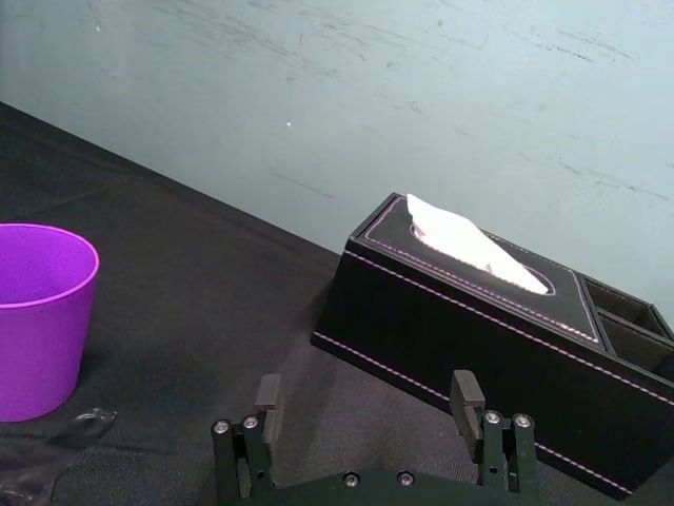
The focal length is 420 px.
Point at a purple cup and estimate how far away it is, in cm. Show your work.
Pixel: (47, 263)
Edges: (49, 227), (49, 411)
Size in the image = 411 − 227 = 184 px
Physical size ≈ 9.4 cm
Depth = focal length × physical size ÷ size in the image = 420 × 9.4 ÷ 184 = 21.5 cm
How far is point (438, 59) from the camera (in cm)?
57.3
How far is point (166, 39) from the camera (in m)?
0.704
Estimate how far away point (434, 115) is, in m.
0.602
